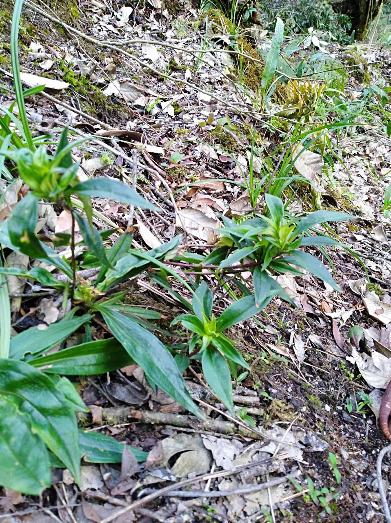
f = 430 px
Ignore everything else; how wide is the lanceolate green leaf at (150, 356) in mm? 24 millimeters.
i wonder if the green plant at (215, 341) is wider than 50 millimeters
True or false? True.
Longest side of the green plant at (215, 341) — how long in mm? 115 millimeters.
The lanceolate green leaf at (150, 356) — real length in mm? 118 millimeters.
